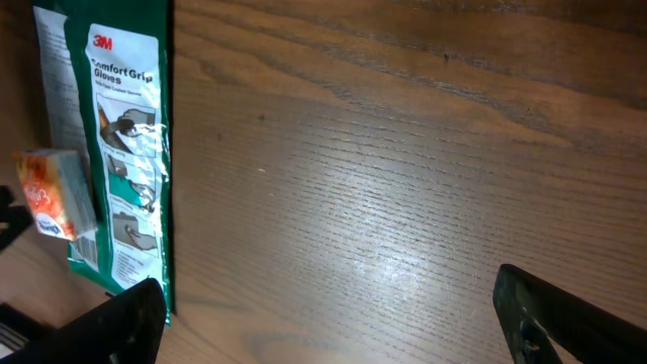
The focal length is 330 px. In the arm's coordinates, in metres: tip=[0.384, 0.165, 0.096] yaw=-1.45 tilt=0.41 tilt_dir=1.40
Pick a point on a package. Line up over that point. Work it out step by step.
Package: pixel (51, 172)
Spot straight below the gripper: (392, 188)
Gap right in the picture ≈ -0.266 m
Gap up in the picture ≈ -0.013 m (measured in the arm's xy plane; from this camera angle, the point appears above the landing spot)
Picture right, in the arm's axes = (cos(yaw), sin(yaw)) = (cos(-1.45), sin(-1.45)) = (0.121, -0.993)
Picture up, in the arm's axes = (-sin(yaw), cos(yaw)) = (0.993, 0.121)
Move = gap right * picture right + gap up * picture up = -0.266 * (0.121, -0.993) + (-0.013) * (0.993, 0.121) = (-0.045, 0.263) m
Target = tip + move = (0.384, 0.165) + (-0.045, 0.263) = (0.339, 0.428) m
Length of the move = sqrt((-0.045)^2 + 0.263^2) = 0.267 m
Lined up to begin with (within 0.02 m)? 0.267 >= 0.02, so no
